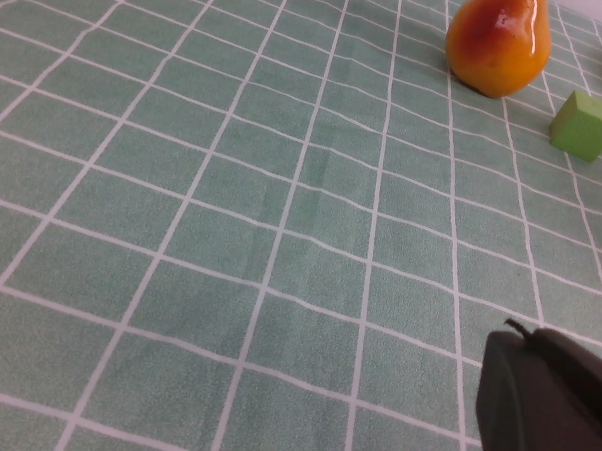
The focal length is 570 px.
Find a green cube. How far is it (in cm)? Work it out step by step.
Position in the image: (585, 125)
Edge pixels: (571, 154), (598, 99)
Apparent span = sqrt((598 - 571)^2 + (154 - 99)^2) = 61 px
Physical span ≈ 4.7 cm
Distance = focal length * physical span / apparent span = 570 * 4.7 / 61 = 43.9 cm
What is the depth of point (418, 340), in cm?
27.0
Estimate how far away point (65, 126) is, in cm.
29.2
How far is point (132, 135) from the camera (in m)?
0.30
